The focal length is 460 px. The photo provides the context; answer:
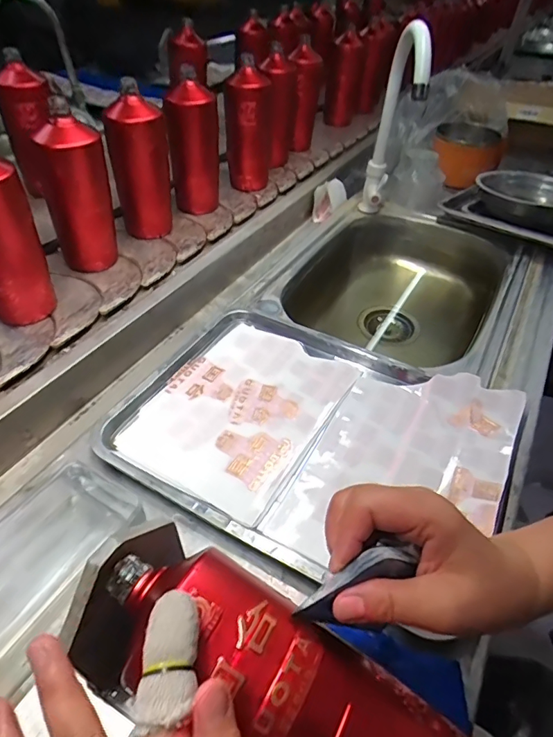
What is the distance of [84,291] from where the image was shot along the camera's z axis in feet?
2.105

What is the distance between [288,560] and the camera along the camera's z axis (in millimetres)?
385

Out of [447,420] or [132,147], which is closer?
[447,420]

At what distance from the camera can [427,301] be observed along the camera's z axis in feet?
2.742

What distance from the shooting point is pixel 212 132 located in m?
0.747

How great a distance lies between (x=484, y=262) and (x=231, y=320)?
0.545 metres

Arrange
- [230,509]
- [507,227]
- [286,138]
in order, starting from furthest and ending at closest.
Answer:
[286,138]
[507,227]
[230,509]

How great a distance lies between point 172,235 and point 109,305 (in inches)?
8.24

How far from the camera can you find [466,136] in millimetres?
1013

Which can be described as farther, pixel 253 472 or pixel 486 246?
pixel 486 246

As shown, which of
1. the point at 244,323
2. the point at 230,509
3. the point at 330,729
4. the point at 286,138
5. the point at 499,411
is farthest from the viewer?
the point at 286,138

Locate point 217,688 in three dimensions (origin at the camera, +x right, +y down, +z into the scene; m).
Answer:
(-0.027, 0.145, 0.211)

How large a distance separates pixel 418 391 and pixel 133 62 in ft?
5.300

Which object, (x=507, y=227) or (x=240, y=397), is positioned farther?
(x=507, y=227)

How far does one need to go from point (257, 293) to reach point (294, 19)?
3.525ft

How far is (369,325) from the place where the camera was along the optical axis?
2.686ft

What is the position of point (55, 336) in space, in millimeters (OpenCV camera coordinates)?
(-268, -38, 561)

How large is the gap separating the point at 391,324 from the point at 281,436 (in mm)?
381

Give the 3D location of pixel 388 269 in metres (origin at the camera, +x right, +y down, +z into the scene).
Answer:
(0.215, -0.191, 0.886)

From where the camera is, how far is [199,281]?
69.7 centimetres

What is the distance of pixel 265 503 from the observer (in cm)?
43.5

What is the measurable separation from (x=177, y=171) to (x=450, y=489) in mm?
661

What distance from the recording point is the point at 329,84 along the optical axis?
1168 millimetres
